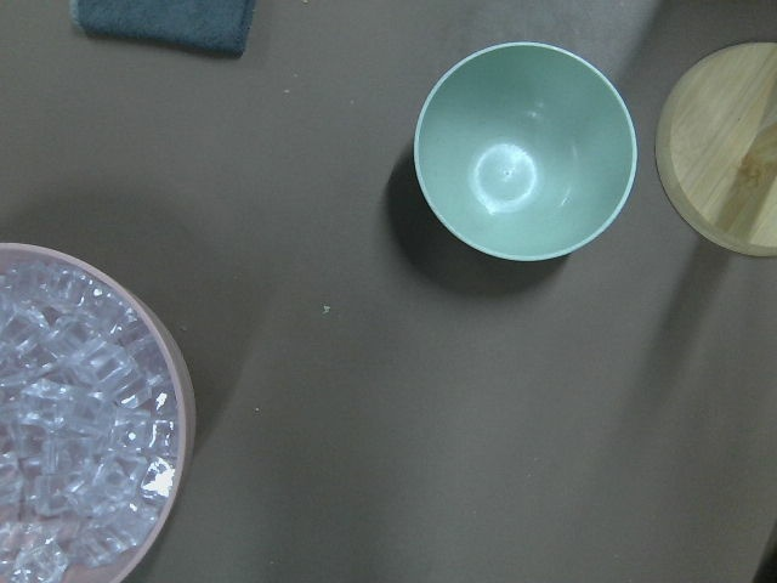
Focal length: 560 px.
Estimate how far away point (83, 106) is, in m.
0.396
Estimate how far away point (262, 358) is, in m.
0.384
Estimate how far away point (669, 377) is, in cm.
38.3
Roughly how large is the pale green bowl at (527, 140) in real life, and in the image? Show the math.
Actual size ~ 13.3 cm
Edge pixels: (414, 151), (636, 151)
Size in pixels = 636 - 414 = 222 px
